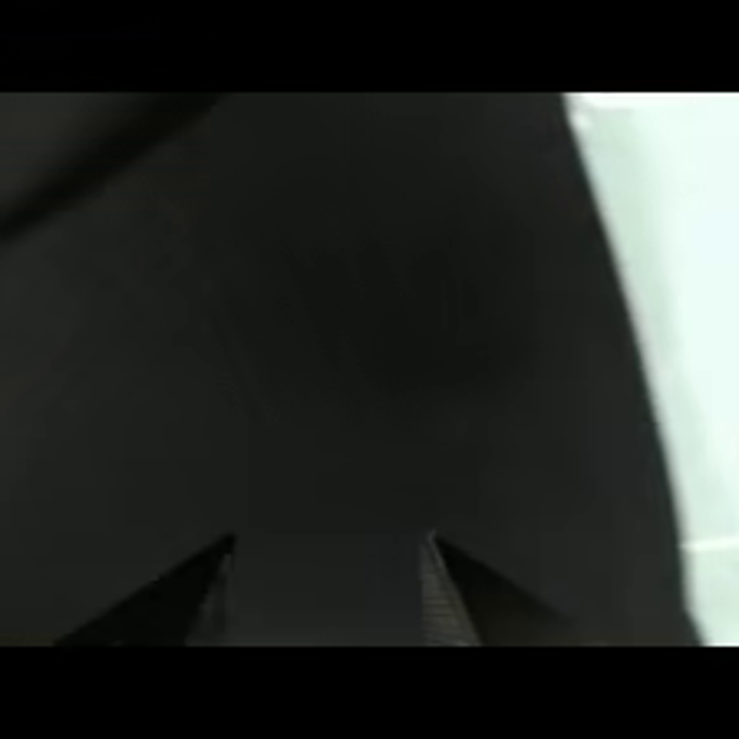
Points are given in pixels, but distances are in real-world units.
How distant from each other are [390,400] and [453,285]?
0.042m

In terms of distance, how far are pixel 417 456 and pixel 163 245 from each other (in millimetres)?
116

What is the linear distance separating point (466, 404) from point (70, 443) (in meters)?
0.164

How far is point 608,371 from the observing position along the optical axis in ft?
0.682

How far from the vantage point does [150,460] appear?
29.1cm

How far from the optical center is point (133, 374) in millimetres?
285

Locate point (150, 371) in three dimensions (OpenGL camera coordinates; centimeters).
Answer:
(-6.3, 1.5, -28.1)

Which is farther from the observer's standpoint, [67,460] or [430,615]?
[67,460]

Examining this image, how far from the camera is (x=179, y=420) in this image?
28.0 cm

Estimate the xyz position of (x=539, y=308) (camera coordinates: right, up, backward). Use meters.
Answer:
(0.062, 0.029, -0.213)

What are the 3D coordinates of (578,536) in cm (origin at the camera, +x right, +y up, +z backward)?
(7.6, -3.7, -22.3)

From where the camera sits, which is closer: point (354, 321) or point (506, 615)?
point (506, 615)

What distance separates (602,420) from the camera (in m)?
0.212

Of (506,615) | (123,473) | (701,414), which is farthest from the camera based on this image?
(123,473)

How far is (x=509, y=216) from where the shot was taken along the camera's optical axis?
211mm

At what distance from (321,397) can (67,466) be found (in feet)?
0.394

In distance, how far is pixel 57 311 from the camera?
0.294 metres

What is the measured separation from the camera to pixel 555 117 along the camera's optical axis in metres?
0.199

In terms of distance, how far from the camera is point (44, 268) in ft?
0.961

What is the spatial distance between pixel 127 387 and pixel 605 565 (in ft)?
0.586

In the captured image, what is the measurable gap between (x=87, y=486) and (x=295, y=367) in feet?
0.363

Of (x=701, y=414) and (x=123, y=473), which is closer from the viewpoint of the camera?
(x=701, y=414)

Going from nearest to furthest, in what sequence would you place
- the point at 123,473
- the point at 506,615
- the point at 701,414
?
1. the point at 506,615
2. the point at 701,414
3. the point at 123,473
